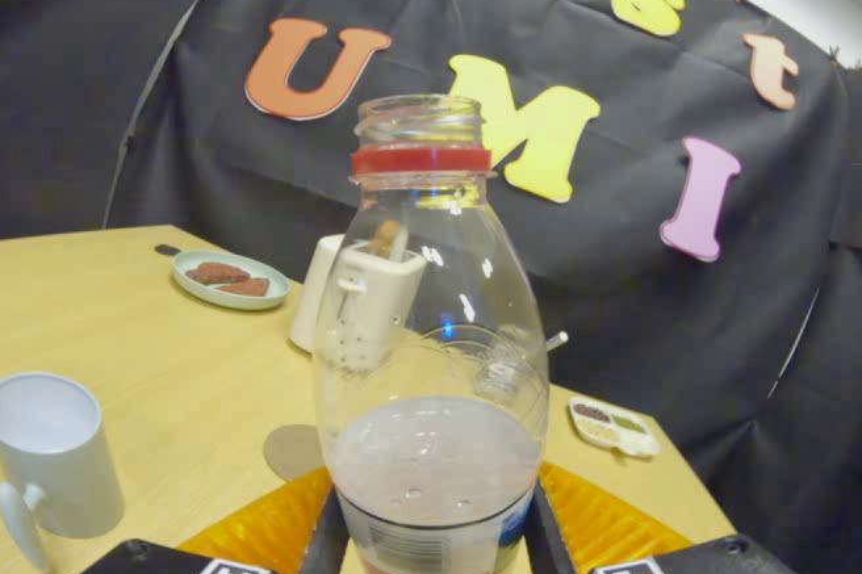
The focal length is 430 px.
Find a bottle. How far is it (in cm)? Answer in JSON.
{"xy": [429, 329], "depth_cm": 8.6}
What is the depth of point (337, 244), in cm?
50.5
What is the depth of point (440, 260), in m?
0.087
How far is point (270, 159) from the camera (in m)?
0.850
